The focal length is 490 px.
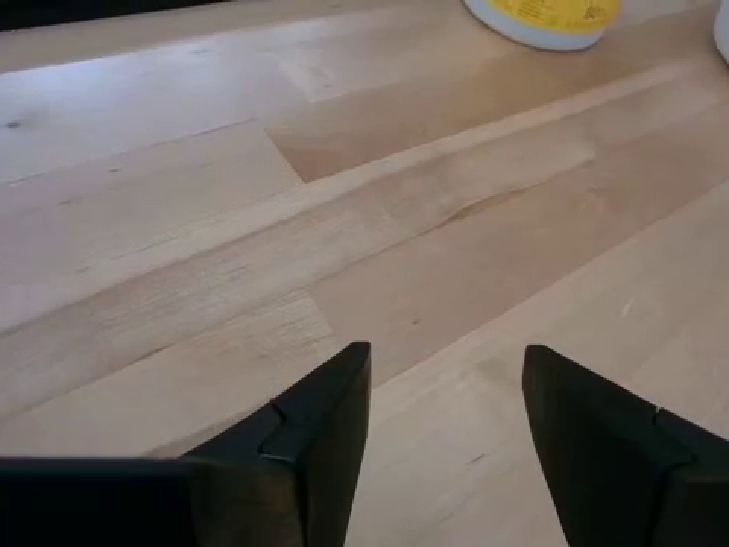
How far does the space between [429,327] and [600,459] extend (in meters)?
0.11

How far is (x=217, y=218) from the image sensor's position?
0.632 feet

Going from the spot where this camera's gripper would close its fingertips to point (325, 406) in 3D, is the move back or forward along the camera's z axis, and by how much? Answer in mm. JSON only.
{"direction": "back", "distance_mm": 35}

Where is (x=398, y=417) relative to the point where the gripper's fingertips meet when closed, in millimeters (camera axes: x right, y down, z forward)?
(-7, 26, 50)

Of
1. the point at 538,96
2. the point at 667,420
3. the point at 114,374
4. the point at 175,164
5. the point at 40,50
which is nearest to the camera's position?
the point at 667,420

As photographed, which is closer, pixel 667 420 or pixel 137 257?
pixel 667 420

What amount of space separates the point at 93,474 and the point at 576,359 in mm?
176

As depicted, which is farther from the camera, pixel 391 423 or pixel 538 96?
pixel 538 96

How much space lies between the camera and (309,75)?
0.25 metres

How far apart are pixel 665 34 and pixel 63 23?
0.38 meters

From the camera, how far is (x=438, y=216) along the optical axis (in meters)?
0.21

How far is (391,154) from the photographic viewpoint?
0.745 ft

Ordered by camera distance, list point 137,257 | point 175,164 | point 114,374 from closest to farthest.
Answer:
point 114,374 → point 137,257 → point 175,164

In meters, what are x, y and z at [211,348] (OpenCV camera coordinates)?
(-0.049, 0.024, 0.163)

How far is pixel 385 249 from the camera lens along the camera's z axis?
0.20 meters

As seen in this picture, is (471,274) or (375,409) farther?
(471,274)

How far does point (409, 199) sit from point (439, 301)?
5.1 centimetres

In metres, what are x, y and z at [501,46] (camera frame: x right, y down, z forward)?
(0.085, -0.140, 0.297)

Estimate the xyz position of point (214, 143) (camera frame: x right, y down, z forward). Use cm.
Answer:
(-6.3, -5.5, 21.4)

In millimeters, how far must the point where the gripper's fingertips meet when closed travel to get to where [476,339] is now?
74

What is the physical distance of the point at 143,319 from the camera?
16.5cm

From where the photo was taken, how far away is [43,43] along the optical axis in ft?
0.77

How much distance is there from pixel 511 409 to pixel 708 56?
33.3cm

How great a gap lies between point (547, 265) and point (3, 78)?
243 millimetres

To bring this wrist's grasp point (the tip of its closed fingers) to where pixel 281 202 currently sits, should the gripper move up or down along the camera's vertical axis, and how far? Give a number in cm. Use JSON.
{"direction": "up", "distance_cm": 4.8}

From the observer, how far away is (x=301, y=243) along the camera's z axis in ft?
0.63

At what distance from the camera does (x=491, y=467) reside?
153mm
